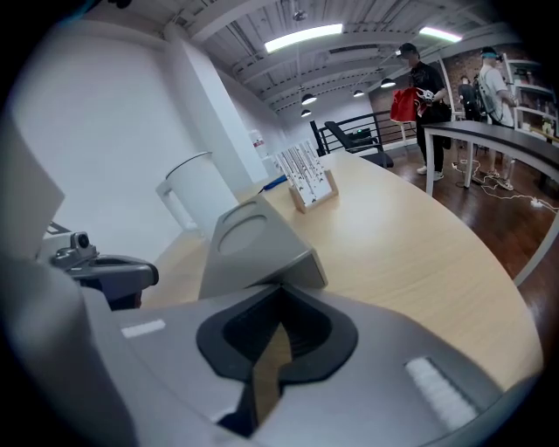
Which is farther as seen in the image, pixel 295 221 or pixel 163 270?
pixel 163 270

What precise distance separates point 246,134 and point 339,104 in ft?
17.648

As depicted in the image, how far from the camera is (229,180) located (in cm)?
121.9

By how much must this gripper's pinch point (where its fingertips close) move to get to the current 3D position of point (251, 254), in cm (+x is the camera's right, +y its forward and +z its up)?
(-2.4, 1.8, 1.8)

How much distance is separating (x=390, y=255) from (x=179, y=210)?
19.58 inches

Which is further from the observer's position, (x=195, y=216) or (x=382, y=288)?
(x=195, y=216)

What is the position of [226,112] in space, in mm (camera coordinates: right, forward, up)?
(-569, 1062, 1089)

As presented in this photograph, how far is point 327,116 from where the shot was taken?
4.442m

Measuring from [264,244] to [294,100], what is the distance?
247.58 inches

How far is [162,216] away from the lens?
0.597m

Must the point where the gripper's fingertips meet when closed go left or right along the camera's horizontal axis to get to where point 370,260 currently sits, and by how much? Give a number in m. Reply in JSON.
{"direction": "right", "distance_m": 0.109}

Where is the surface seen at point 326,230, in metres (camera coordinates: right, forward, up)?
(0.072, 0.209, -0.018)

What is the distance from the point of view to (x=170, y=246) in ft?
1.829

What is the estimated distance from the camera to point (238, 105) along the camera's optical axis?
2027 mm

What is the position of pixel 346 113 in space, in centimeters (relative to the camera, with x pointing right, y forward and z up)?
(266.7, 430.1, 444.2)

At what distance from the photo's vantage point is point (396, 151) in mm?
2326

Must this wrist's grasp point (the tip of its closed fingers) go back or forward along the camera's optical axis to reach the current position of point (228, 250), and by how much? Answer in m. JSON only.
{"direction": "forward", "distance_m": 0.043}

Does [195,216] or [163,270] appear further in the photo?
[163,270]

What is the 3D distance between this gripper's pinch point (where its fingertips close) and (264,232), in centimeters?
5.8

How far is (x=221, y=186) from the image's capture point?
31.6 cm

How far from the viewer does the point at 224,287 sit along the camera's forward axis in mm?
114

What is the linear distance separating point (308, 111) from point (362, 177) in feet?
19.597

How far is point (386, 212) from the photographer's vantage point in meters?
0.177

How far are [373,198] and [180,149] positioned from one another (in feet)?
3.960

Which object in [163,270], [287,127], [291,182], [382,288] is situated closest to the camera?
[382,288]

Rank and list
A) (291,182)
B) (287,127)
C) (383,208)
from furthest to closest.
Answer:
(287,127)
(291,182)
(383,208)

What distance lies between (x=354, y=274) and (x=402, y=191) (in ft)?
0.645
